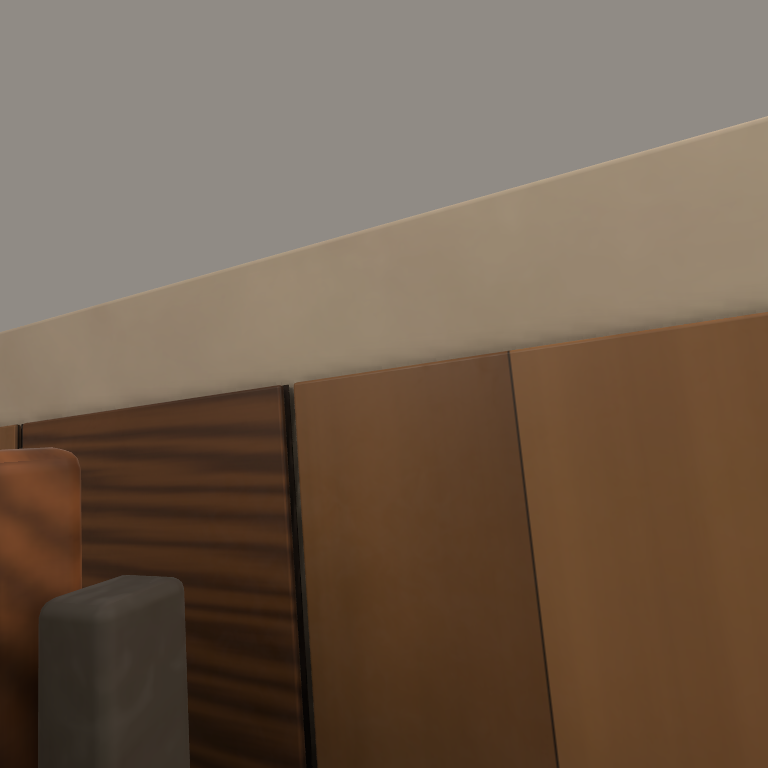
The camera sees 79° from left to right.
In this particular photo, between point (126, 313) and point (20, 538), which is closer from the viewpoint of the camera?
point (20, 538)

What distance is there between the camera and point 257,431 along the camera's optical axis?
0.650 meters

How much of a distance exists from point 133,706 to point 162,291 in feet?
2.251

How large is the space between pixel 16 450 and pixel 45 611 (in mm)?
98

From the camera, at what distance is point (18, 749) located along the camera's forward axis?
0.240m

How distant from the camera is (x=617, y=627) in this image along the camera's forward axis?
18.07 inches

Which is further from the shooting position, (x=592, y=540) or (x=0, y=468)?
(x=592, y=540)

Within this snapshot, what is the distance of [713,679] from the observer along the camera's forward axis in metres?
0.426

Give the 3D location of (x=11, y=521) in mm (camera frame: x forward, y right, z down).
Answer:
(250, -200, 74)

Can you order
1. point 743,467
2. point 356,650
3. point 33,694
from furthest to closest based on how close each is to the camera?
point 356,650
point 743,467
point 33,694

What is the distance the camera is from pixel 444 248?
1.909 feet

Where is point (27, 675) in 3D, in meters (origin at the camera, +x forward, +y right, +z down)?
(0.247, -0.190, 0.155)

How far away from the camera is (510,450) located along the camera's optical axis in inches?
20.17

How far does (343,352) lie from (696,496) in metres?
0.425

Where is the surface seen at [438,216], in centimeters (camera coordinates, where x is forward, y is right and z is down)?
(58.8, 6.9, -21.2)

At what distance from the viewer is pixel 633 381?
47.0cm

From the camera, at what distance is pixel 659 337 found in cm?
46.4

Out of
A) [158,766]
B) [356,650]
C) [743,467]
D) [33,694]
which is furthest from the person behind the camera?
[356,650]

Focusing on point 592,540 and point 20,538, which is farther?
point 592,540

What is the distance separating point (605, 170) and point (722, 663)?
504 mm

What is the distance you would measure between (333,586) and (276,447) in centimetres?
19.4

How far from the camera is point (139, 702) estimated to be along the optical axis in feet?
0.701

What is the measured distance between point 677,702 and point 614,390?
297 mm
